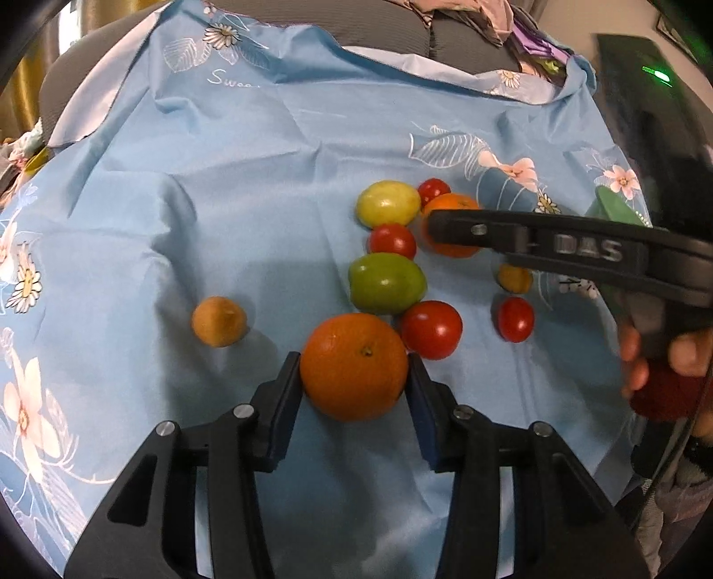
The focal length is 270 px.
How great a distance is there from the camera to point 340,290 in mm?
156

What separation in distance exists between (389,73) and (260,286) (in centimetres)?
46.3

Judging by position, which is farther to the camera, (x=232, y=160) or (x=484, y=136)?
(x=484, y=136)

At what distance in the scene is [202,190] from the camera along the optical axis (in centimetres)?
15.6

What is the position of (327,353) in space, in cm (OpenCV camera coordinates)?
(-1.1, 2.3, 9.7)

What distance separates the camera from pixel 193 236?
151 millimetres

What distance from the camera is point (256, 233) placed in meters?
0.164

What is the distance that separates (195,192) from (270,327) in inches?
4.31

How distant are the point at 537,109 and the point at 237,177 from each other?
65.4 centimetres

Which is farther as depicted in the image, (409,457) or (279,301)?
(279,301)

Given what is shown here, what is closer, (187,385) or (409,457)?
(187,385)

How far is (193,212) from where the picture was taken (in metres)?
0.155

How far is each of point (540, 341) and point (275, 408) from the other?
178mm

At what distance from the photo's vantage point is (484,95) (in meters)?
0.423

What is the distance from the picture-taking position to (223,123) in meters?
0.181

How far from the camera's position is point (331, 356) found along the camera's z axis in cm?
9.6

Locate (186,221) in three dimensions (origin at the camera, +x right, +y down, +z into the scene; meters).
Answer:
(-0.110, -0.045, 0.147)
